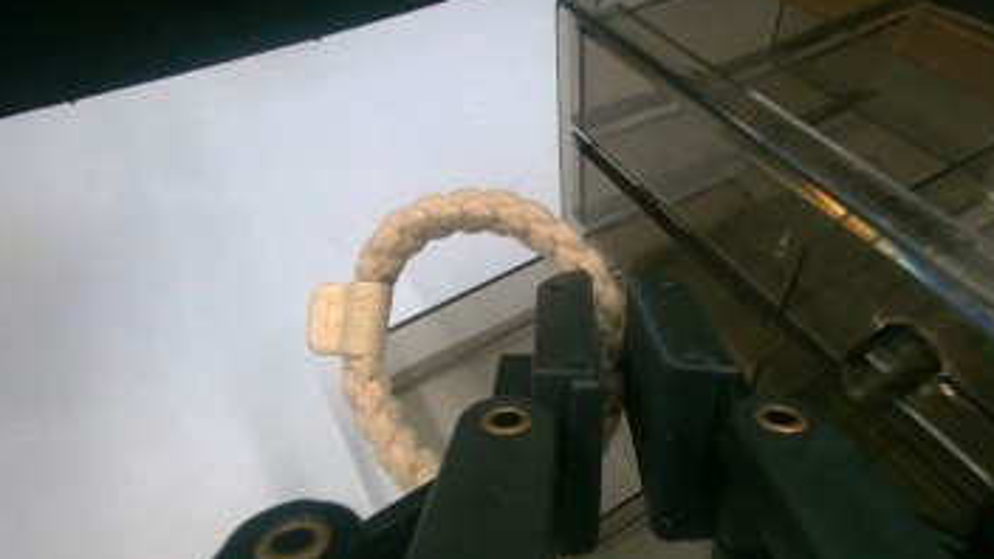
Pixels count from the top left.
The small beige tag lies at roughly 96 mm from the camera.
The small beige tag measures 12 mm across.
